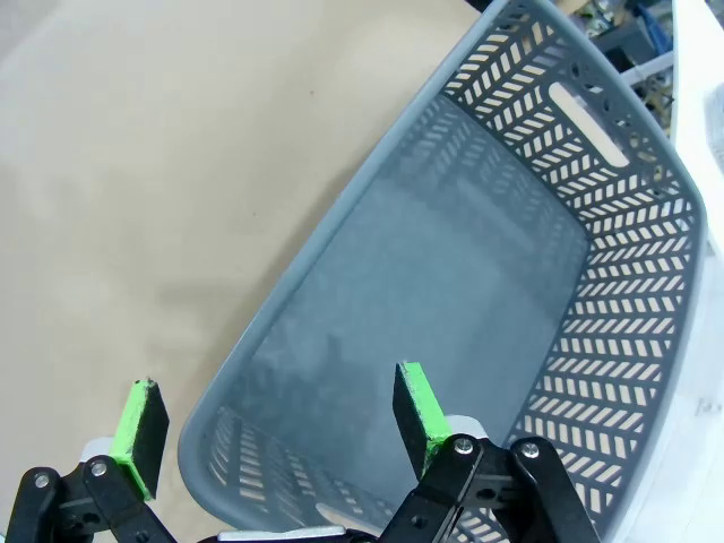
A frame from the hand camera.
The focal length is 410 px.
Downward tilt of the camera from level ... 69°
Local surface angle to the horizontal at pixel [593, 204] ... 87°
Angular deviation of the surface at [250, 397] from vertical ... 88°
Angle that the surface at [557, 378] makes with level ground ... 87°
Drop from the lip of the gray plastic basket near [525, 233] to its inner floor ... 12 cm
